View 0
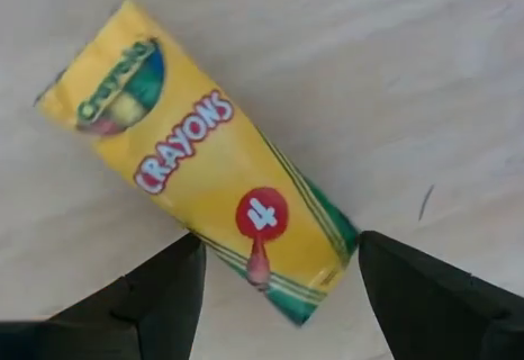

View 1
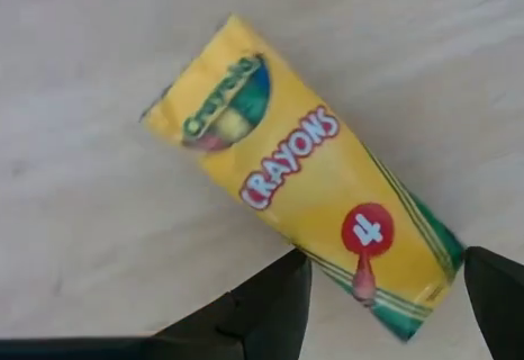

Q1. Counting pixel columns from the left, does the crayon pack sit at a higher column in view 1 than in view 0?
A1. yes

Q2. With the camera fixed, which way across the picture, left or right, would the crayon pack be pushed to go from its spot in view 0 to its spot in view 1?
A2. right

